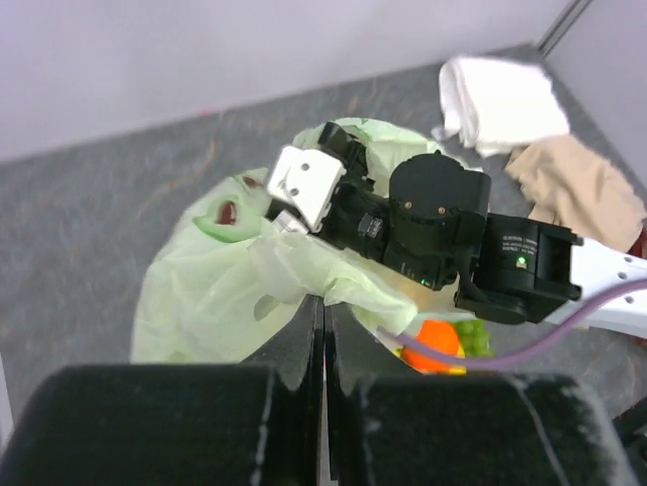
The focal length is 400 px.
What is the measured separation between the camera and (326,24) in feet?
2.03

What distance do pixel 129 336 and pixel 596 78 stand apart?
101.6 cm

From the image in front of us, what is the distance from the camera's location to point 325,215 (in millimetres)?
330

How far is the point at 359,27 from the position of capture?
0.65 metres

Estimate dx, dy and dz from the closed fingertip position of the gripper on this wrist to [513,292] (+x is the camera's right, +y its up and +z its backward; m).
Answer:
(0.138, -0.017, -0.143)

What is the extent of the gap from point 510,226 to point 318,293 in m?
0.23

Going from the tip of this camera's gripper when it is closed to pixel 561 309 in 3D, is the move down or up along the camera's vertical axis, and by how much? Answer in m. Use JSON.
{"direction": "down", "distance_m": 0.030}

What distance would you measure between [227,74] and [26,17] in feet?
0.84

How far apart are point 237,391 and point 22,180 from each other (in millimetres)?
704

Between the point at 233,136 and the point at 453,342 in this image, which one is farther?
the point at 233,136

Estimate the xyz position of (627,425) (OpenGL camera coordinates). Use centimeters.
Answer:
(44.8, -27.2, -58.9)

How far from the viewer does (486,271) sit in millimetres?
306

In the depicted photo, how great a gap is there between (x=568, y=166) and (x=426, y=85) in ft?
1.00

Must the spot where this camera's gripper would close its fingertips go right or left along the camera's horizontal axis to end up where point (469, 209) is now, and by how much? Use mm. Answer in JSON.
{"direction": "right", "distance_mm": 92}

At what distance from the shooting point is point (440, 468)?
0.03 metres

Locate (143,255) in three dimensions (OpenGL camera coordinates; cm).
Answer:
(-26.5, -1.6, -56.1)

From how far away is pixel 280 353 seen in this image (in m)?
0.09

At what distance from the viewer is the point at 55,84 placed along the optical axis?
51.7cm

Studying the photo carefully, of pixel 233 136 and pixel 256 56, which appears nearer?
pixel 256 56

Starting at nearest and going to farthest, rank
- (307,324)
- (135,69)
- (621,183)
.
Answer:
(307,324), (135,69), (621,183)

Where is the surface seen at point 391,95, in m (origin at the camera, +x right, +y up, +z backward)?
(0.120, 0.285, -0.760)

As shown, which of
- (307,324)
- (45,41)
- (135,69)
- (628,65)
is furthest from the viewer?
(628,65)

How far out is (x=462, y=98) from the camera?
29.00 inches

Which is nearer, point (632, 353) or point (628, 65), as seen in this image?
point (632, 353)

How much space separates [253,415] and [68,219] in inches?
25.51

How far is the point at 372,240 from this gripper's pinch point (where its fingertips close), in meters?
0.19

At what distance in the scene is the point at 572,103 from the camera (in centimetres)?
84.6
